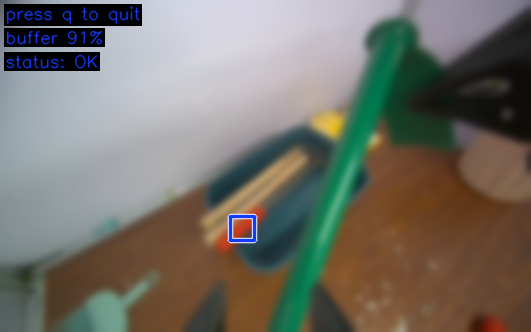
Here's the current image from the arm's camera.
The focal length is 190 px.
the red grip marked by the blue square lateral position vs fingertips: 4 cm to the left.
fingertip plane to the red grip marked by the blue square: 22 cm.
